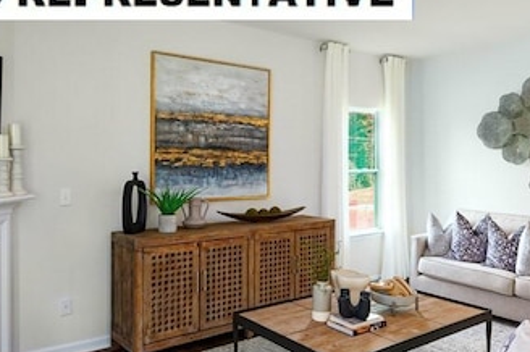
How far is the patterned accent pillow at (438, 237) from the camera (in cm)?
441.0
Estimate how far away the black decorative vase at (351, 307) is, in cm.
250.8
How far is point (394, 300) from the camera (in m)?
2.738
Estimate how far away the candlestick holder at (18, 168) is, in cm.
271.9
